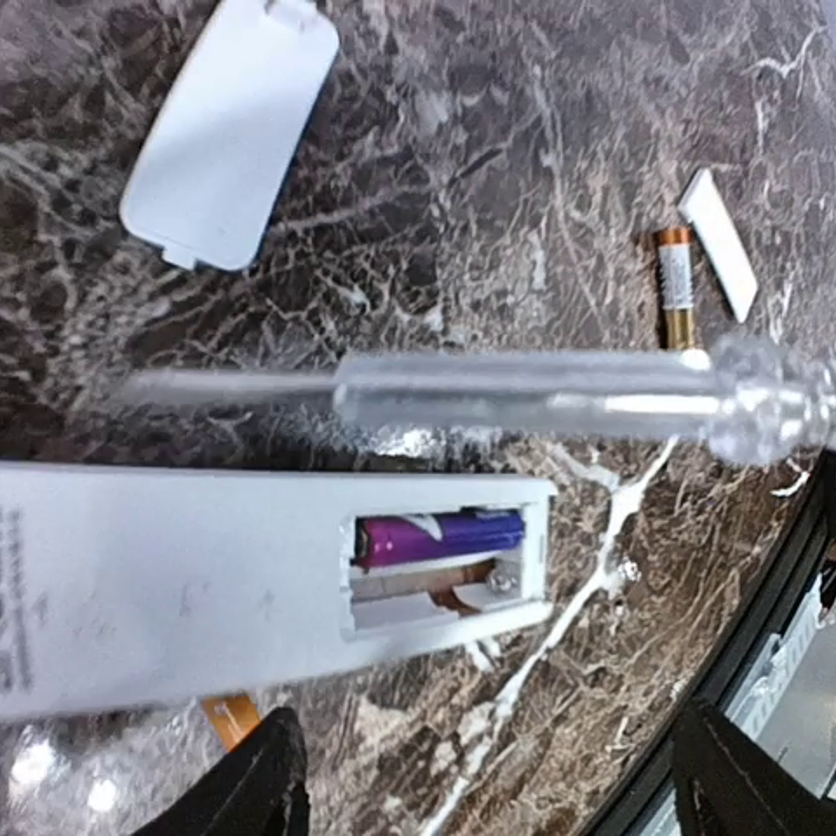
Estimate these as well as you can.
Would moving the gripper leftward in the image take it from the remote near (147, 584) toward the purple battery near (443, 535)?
no

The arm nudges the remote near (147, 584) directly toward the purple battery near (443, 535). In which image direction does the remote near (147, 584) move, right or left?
right

